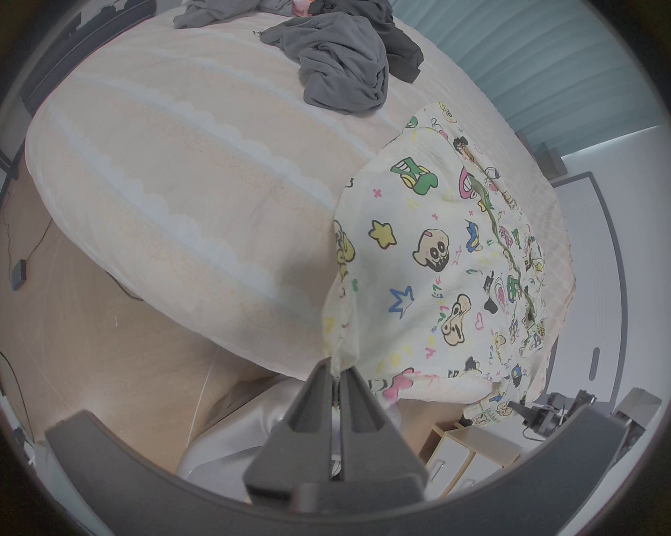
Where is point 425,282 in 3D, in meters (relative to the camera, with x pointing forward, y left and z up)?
(0.139, -0.074, -0.012)

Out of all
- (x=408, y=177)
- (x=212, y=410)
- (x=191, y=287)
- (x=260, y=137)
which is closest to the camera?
(x=191, y=287)

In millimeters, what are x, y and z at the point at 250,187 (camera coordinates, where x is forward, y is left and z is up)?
(113, 58, 56)

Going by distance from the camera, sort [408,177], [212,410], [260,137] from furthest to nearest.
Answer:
[212,410]
[408,177]
[260,137]

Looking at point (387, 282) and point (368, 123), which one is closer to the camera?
point (387, 282)

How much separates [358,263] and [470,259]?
0.14m

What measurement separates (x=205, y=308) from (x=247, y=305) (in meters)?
0.03

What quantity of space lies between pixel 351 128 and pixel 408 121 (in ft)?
0.35

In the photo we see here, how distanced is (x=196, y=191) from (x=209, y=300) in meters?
0.07

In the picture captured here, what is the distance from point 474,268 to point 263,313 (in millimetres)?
216

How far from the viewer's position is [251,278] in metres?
0.11

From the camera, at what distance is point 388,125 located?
0.567 ft

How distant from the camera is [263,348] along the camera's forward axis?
11.1cm

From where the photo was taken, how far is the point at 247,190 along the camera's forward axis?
11.2 centimetres

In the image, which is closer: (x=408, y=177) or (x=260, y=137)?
(x=260, y=137)

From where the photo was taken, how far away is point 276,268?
11.5cm

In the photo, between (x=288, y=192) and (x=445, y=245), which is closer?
(x=288, y=192)

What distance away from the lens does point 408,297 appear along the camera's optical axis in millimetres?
132

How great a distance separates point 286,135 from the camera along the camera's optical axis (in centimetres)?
12.6

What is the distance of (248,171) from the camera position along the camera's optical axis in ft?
0.37

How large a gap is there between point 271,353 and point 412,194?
169 mm

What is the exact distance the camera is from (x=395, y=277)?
130 mm

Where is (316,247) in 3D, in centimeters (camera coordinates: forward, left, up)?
(12.5, 1.3, 1.5)
